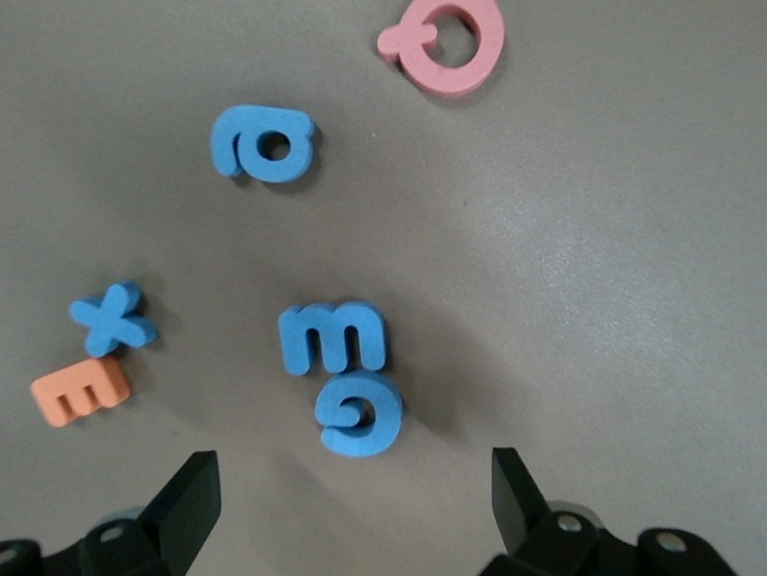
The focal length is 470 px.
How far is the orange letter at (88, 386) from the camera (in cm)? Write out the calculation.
Real size ≈ 3.4 cm
Opposite edges: (38, 407), (124, 373)
Size in the image = √((124 − 38)² + (407 − 373)²) = 92 px
Distance = focal length × real size ÷ size in the image = 470 × 3.4 ÷ 92 = 17.4 cm
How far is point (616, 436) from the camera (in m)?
0.170
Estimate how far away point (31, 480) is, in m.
0.189
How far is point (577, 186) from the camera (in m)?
0.155
